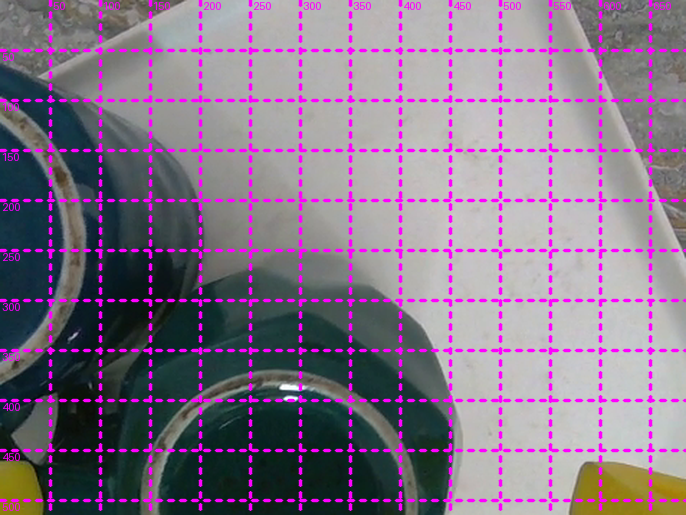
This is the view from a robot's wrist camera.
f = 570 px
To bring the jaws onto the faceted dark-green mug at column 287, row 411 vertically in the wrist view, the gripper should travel 0.5 in up.
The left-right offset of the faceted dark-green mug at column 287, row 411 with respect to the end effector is 0.1 in to the left.
